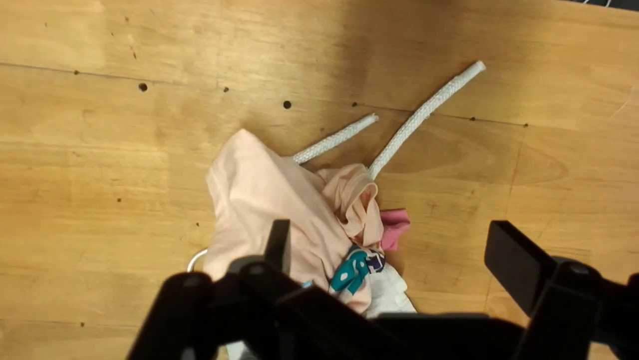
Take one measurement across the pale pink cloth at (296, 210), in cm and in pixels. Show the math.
Real span: about 17.9 cm
Edge pixels: (214, 203), (380, 218)
Apparent span = sqrt((380 - 214)^2 + (218 - 203)^2) = 167 px
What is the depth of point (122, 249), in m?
0.44
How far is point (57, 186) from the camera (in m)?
0.42
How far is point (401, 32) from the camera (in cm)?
41.5
